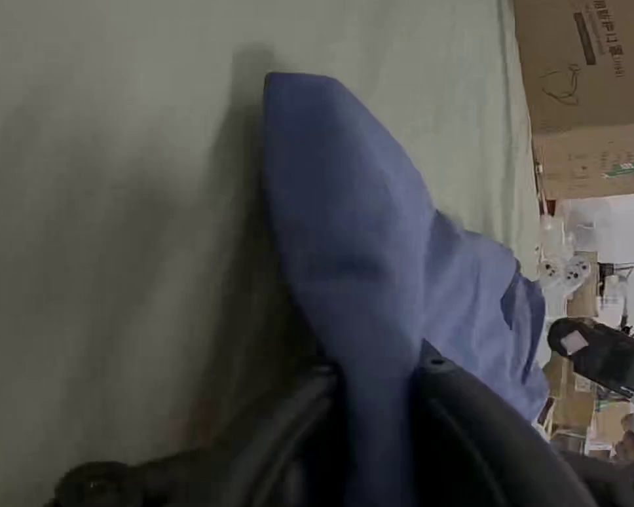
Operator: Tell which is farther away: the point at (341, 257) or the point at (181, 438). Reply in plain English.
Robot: Of the pair the point at (341, 257) and the point at (181, 438), the one farther out is the point at (341, 257).
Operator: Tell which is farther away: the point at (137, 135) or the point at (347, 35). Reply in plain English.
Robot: Of the pair the point at (137, 135) and the point at (347, 35), the one farther out is the point at (347, 35).
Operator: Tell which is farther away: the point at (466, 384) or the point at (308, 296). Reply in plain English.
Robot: Of the pair the point at (466, 384) and the point at (308, 296), the one farther out is the point at (308, 296).
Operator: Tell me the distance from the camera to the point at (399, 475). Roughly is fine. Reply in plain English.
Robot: Judging by eye, the point at (399, 475) is 9 centimeters from the camera.
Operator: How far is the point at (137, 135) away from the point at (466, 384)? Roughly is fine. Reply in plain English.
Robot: Straight-line distance, the point at (137, 135) to the point at (466, 384): 9 centimeters.
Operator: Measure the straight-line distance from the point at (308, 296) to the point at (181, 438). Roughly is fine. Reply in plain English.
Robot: The distance from the point at (308, 296) to the point at (181, 438) is 5 centimeters.
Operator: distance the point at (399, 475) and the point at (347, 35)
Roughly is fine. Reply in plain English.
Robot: A string stretched from the point at (399, 475) to the point at (347, 35) would measure 16 centimeters.
